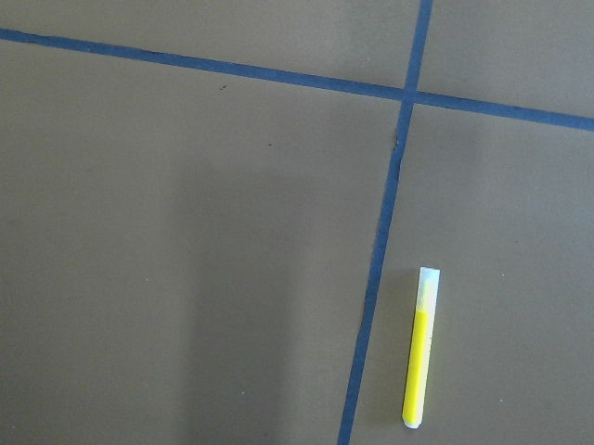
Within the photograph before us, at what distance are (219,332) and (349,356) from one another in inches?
4.55

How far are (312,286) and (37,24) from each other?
0.348 metres

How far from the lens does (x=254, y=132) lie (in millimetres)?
375

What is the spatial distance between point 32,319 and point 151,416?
143 mm

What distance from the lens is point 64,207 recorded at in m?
0.392

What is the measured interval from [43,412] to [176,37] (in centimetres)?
36.5

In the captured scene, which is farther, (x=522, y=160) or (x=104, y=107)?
(x=104, y=107)

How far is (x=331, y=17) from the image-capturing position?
0.368 meters

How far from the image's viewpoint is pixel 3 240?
398 mm

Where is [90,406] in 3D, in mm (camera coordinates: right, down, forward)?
(-190, 170, 391)

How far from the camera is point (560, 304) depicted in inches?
13.87

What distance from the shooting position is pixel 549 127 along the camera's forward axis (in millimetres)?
352

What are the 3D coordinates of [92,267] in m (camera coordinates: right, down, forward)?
(-0.187, 0.042, 0.390)

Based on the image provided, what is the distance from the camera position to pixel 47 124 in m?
0.393

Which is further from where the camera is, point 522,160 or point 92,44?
point 92,44

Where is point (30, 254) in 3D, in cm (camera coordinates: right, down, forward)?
(-24.8, 3.1, 39.6)

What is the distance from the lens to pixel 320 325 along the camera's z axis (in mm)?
371

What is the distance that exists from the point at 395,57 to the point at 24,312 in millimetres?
406

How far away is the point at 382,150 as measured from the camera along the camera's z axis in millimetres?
365

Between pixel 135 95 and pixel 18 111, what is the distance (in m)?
0.115
